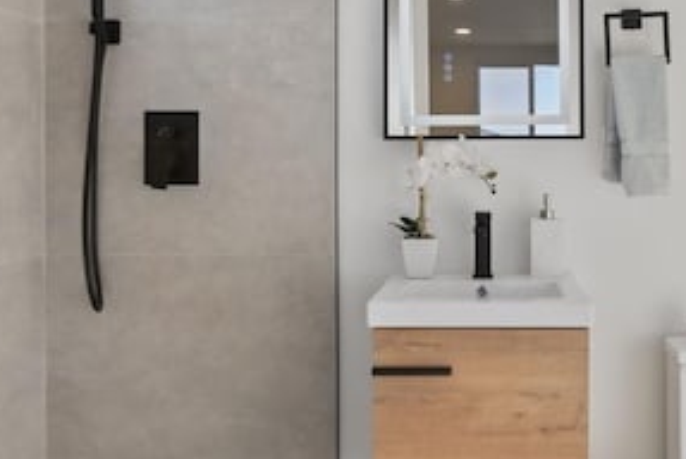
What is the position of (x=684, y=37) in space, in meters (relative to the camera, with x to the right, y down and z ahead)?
(0.96, -0.54, 1.91)

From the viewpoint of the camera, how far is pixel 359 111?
212cm

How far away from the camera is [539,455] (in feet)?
5.34

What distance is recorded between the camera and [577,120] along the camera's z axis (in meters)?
1.98

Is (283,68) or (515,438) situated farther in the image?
(283,68)

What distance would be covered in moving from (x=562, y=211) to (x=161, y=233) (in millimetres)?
1122

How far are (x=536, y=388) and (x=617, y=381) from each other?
0.55m

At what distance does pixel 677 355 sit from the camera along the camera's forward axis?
1792 mm

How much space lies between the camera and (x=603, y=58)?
1.97 m

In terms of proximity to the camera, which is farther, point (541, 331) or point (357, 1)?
point (357, 1)

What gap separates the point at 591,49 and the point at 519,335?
2.89ft

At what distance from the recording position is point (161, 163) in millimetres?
2144

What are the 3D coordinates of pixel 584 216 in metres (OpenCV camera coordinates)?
(0.68, -0.03, 2.02)

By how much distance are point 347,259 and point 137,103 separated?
2.38ft

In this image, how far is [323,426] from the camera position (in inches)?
85.8

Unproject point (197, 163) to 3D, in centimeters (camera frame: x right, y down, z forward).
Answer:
(-38, -19, 217)

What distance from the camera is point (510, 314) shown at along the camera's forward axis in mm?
1617

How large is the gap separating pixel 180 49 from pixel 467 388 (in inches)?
48.4

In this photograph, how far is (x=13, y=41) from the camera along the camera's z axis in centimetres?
212

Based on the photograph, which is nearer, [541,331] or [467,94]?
[541,331]

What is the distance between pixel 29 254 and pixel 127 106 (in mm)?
472
